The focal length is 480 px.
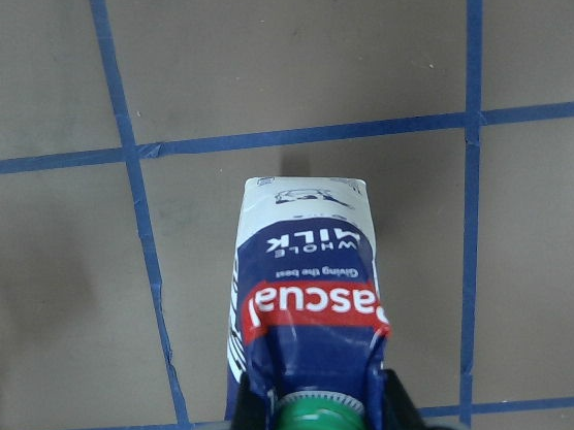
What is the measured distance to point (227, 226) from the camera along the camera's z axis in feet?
1.144

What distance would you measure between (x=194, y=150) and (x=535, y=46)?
231 millimetres

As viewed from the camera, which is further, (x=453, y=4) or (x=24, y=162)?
(x=24, y=162)

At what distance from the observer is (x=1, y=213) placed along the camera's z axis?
1.149 ft

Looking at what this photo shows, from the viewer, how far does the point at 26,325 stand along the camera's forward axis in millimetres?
378

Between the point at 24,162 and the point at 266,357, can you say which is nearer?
the point at 266,357

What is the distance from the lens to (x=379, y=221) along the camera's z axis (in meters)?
0.345

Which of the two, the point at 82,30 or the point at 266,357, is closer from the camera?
the point at 266,357

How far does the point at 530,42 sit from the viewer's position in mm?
307

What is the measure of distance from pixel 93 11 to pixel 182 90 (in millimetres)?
72

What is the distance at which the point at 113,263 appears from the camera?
0.360 metres

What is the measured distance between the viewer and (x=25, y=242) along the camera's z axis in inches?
14.05

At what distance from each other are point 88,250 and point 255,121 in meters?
0.159

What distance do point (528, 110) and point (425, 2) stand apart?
0.322 ft

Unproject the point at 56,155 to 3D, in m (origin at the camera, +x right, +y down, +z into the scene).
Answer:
(-0.162, -0.042, 0.336)

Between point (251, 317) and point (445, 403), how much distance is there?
1.004 feet

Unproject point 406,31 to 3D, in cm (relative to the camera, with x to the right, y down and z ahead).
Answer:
(7.5, -11.6, 30.7)

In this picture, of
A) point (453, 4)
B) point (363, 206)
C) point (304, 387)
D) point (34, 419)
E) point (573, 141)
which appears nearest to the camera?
point (304, 387)

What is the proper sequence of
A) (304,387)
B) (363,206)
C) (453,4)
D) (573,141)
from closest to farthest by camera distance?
(304,387)
(363,206)
(453,4)
(573,141)

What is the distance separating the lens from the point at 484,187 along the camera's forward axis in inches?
13.20

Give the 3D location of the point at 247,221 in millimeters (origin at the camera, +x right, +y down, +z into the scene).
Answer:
(-18, 3, 216)

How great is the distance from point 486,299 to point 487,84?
15.7cm

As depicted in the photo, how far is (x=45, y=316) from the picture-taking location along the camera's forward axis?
375mm
